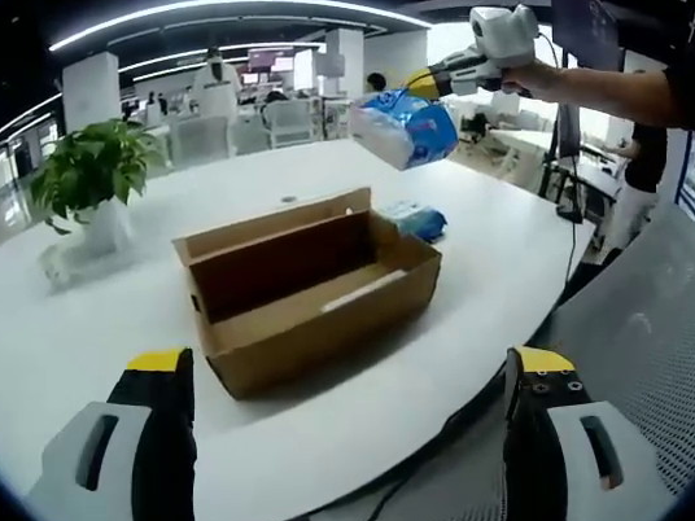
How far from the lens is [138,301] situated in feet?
1.202

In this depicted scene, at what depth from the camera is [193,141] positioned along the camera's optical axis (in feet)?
5.241

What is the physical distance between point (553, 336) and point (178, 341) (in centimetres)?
52.9

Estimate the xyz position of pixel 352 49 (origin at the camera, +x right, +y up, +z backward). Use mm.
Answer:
(114, 5083, -5258)

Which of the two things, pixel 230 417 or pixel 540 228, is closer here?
pixel 230 417

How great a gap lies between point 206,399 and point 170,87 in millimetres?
7496

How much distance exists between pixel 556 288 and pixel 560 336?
12.4 centimetres

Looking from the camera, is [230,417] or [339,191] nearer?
[230,417]

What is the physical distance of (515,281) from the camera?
41.4 centimetres

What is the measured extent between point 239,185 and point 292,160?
28.3 cm

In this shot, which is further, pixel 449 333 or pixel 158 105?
pixel 158 105

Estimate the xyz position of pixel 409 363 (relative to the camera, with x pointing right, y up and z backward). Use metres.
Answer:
(0.073, -0.124, -0.307)

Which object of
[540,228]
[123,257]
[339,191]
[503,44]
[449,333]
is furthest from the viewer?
[339,191]

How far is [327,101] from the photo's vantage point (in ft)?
11.569

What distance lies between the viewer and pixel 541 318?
342 mm

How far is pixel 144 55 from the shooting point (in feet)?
11.353

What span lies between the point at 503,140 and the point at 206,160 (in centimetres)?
241.2

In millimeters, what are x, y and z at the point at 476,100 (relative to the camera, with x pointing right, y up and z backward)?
(2491, 2998, -4185)

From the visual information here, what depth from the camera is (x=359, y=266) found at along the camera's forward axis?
0.456m

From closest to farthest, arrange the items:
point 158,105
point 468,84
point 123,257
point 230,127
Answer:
point 468,84 → point 123,257 → point 230,127 → point 158,105

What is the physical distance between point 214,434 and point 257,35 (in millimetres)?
7187

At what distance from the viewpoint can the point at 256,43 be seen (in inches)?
186.71

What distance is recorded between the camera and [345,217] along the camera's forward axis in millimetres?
412
